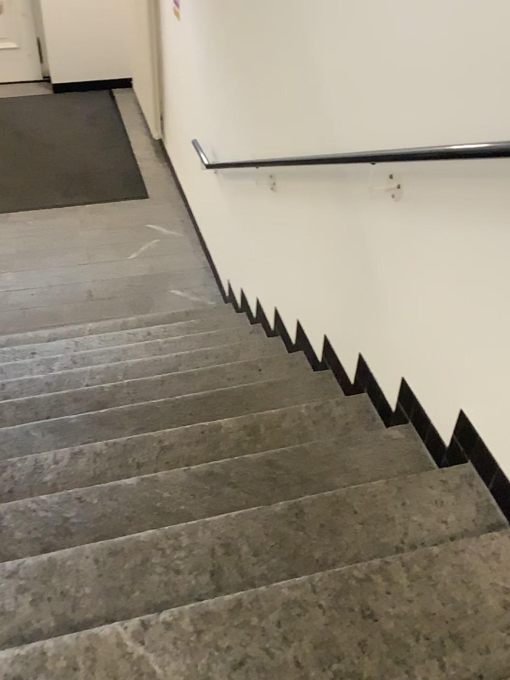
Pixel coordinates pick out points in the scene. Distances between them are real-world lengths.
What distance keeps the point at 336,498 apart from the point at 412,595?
0.45 meters

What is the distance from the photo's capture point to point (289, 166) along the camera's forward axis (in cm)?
318

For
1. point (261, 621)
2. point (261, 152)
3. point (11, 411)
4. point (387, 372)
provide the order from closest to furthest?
point (261, 621) → point (387, 372) → point (11, 411) → point (261, 152)

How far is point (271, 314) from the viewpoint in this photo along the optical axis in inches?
148

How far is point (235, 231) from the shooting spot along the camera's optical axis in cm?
426

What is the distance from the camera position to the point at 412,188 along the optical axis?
2.12 meters

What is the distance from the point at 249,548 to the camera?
5.76 ft

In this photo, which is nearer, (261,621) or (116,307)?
(261,621)

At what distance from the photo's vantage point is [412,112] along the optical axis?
2.03 metres

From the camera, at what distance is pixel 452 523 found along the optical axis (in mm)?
1788

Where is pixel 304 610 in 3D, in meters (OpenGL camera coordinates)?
(0.09, -0.52, -1.47)

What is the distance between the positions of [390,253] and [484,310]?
555mm

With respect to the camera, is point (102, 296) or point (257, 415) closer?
point (257, 415)

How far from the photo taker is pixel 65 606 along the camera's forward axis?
5.32 ft

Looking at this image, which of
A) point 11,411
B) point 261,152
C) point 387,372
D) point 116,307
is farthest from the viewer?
point 116,307

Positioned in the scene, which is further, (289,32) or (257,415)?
(289,32)

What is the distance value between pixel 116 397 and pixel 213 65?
2.19 metres

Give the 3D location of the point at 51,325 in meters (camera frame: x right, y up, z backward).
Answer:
(-1.14, 0.08, -4.33)

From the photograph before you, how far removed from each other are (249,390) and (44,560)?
1288mm

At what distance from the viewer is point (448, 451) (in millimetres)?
2084

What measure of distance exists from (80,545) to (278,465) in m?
0.61

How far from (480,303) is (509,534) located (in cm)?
55

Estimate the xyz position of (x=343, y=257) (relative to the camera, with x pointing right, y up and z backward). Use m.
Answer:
(0.32, 0.30, -2.74)
